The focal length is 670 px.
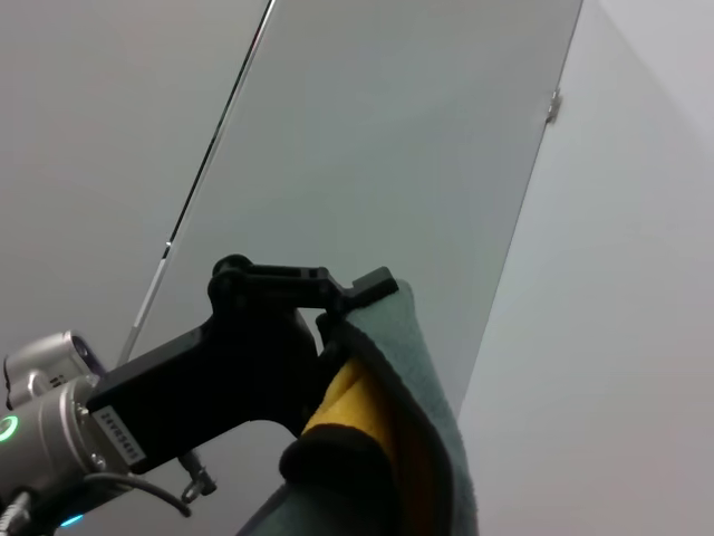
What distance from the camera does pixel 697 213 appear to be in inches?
26.94

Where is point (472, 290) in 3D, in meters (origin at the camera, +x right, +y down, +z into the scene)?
(0.134, 0.026, 0.843)

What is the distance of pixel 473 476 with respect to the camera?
2.487 ft

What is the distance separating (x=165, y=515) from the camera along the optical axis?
0.641 meters

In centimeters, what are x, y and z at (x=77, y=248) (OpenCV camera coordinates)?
(-26.2, -2.0, 62.2)

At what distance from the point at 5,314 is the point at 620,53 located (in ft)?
2.651

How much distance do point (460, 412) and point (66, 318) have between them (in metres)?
0.453

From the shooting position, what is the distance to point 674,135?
0.766 m

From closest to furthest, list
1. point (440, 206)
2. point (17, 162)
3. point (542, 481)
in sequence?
point (17, 162)
point (542, 481)
point (440, 206)

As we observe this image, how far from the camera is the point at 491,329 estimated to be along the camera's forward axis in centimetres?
83.4

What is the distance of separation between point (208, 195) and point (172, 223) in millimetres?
47

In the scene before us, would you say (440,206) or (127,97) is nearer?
(127,97)

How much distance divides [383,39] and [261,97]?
18.9 centimetres

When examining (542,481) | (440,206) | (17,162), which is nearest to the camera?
(17,162)

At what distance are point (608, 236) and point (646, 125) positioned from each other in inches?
6.10

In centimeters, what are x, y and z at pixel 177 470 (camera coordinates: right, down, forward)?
(-17.8, 19.1, 64.9)

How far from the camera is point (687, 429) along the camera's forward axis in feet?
1.930

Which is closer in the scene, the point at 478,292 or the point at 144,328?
the point at 144,328

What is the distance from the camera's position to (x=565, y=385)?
0.710 meters

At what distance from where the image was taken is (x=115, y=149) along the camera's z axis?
0.646 metres

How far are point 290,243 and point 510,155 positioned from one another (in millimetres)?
364

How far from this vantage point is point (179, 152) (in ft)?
2.213

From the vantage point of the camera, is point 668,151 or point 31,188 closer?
point 31,188
